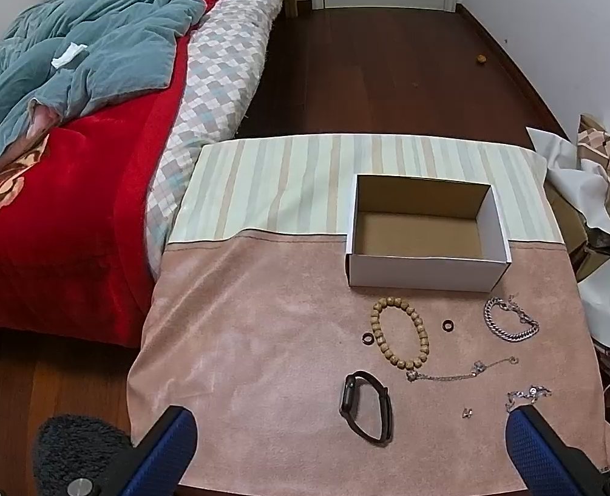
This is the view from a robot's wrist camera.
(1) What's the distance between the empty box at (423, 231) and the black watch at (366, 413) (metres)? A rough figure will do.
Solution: About 0.25 metres.
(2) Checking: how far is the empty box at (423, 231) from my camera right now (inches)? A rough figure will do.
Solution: About 19 inches.
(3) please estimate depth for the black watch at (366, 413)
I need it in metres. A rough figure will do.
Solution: About 0.36 metres.
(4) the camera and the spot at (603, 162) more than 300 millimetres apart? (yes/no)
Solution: Yes.
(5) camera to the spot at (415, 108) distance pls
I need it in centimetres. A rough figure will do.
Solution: About 137 centimetres.
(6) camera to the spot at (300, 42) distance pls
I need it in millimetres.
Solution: About 1809 millimetres.
